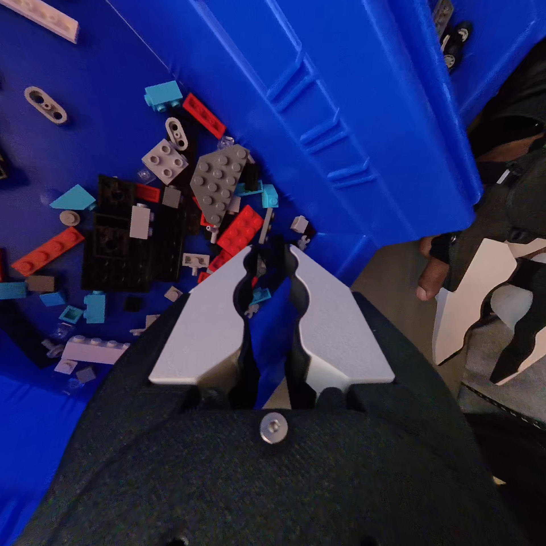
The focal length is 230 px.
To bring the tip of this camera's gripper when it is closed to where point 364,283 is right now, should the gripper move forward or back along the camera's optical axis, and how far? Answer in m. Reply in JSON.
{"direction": "forward", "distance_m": 0.070}

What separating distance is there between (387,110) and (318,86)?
27mm

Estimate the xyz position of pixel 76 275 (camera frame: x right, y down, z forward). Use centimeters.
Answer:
(-10.8, 0.1, 12.6)

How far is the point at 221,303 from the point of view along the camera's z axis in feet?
0.30

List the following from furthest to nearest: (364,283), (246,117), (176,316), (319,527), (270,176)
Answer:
(364,283) → (270,176) → (246,117) → (176,316) → (319,527)

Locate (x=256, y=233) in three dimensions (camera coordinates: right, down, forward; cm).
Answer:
(-1.2, -2.8, 16.4)

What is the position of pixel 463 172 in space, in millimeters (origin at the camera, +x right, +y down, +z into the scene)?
(76, -40, 91)

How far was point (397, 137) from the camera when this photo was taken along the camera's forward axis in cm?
8.5

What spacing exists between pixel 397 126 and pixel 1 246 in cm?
18.3

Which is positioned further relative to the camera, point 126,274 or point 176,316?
point 126,274

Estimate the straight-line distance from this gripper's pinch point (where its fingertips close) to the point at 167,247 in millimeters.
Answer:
65

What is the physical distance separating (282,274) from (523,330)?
6.89 inches

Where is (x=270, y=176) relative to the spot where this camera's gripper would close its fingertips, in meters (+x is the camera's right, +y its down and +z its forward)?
(-0.002, -0.049, 0.002)

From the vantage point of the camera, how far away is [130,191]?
12.1 centimetres

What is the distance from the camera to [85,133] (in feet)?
0.38

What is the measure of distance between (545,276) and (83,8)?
0.30 metres

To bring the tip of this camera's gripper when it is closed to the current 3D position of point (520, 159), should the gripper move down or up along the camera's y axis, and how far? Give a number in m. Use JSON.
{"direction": "up", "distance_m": 0.052}

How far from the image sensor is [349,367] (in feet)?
0.22

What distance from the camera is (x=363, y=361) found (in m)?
0.07

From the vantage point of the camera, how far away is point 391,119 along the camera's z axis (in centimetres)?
8.1

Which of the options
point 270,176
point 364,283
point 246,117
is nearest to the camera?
point 246,117

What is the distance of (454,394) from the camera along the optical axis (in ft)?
1.10

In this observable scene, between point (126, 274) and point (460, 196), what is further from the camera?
point (126, 274)

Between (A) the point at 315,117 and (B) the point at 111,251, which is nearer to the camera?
(A) the point at 315,117

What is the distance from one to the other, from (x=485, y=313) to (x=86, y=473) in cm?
40.0

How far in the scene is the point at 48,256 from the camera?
0.12m

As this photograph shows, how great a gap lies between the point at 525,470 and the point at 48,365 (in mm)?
433
